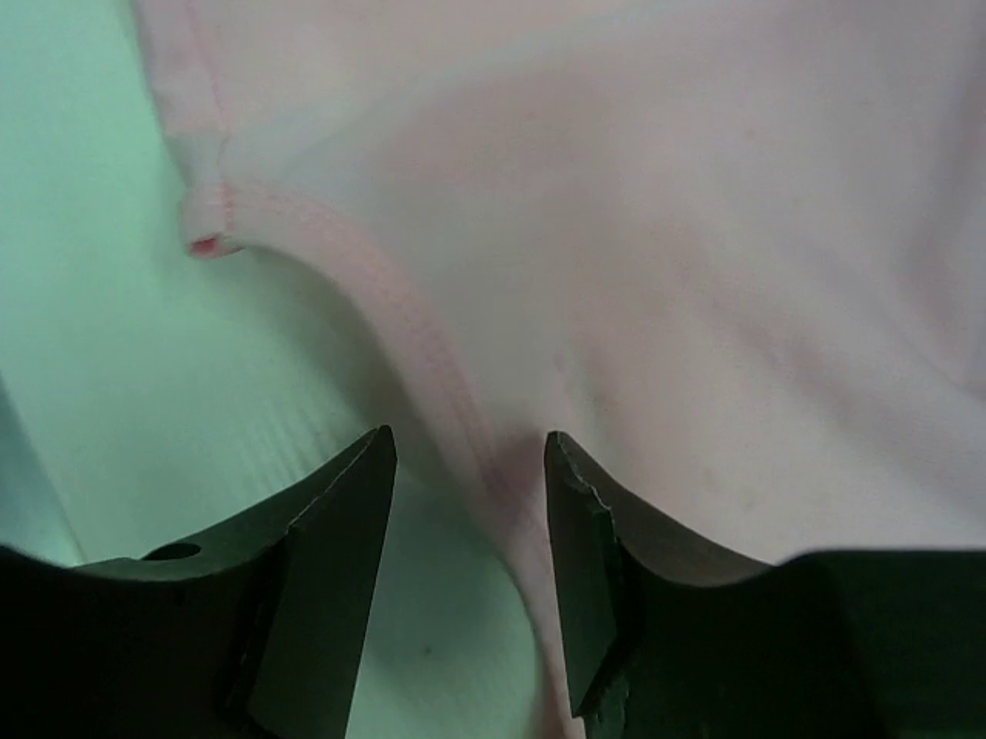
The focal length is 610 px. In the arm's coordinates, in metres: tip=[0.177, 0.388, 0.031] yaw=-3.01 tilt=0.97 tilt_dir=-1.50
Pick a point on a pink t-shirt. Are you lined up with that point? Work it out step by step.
Pink t-shirt: at (675, 231)
Spot straight below the gripper: (465, 444)
Error right in the image ~ 0.058 m
Error up in the image ~ 0.060 m
Image right, in the arm's axes = (cos(yaw), sin(yaw)) = (cos(-3.01), sin(-3.01)) = (-0.991, -0.131)
Image up, in the arm's axes = (-sin(yaw), cos(yaw)) = (0.131, -0.991)
Move = error right * image right + error up * image up = 0.058 * (-0.991, -0.131) + 0.060 * (0.131, -0.991) = (-0.050, -0.067) m
Goal = tip + move = (0.177, 0.388) + (-0.050, -0.067) = (0.127, 0.321) m
Length of the move = sqrt((-0.050)**2 + (-0.067)**2) = 0.084 m
Lined up (within 0.02 m)? 0.084 >= 0.02, so no
